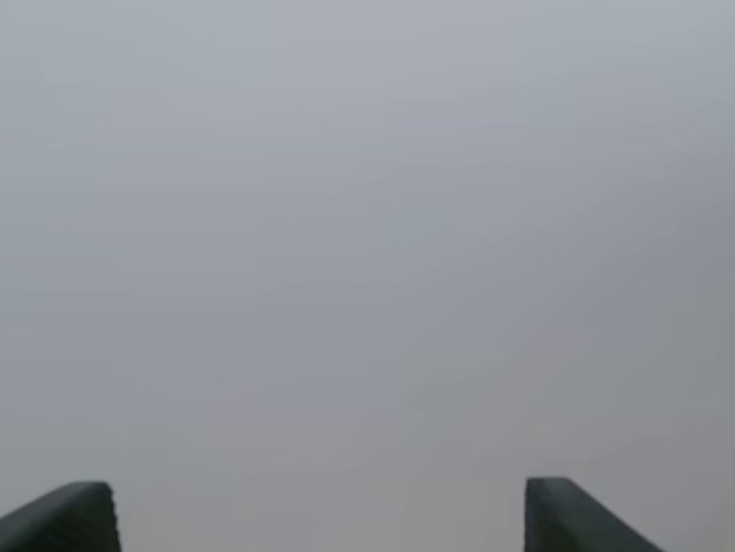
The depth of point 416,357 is 0.417 meters.
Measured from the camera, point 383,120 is 0.412 meters away.
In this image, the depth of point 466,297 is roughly 0.412 meters.
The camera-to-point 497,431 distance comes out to 0.417 meters.
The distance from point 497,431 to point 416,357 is 0.058 meters.
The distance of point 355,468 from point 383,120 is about 0.183 meters.
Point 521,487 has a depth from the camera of 0.418 meters.
